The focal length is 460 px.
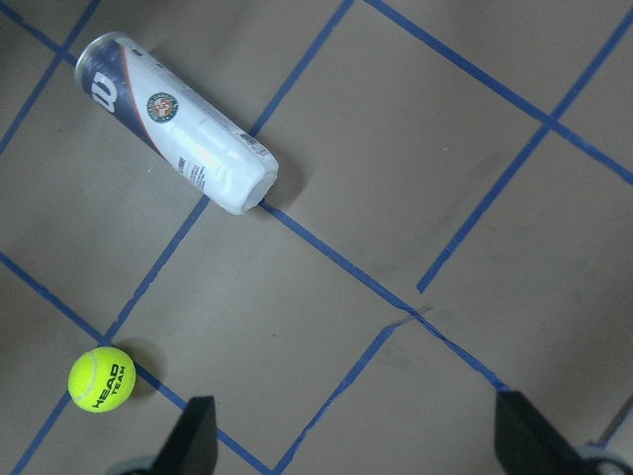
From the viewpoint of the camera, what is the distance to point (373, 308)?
0.49 meters

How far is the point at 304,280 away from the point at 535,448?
385 mm

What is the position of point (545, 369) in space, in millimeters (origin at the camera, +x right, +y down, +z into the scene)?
(232, 133, 468)

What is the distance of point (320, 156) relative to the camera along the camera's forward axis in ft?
1.61

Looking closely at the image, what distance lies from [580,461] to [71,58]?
1.956 feet

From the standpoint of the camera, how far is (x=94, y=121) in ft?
1.71

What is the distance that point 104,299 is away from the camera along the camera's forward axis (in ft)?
1.72

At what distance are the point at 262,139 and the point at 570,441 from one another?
0.45 m

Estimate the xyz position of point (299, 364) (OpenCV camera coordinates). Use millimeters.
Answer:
(-20, 136, 499)

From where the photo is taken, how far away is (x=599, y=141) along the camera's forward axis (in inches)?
17.92

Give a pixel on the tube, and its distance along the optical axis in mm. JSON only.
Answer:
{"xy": [178, 134], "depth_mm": 431}

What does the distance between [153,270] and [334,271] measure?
0.20 metres

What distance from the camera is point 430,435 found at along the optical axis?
1.588 ft

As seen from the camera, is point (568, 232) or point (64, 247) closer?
point (568, 232)

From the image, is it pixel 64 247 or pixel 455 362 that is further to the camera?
pixel 64 247

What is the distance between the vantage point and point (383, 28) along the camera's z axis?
478mm

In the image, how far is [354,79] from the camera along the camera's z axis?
0.48m
